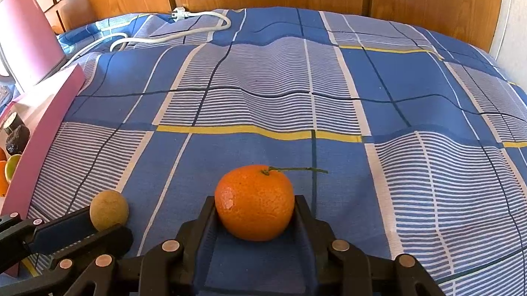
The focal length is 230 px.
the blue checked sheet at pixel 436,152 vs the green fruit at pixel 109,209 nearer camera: The green fruit
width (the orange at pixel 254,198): 3.7 centimeters
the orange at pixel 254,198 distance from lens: 9.7 centimeters
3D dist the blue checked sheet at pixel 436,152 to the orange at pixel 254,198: 14.2 centimeters
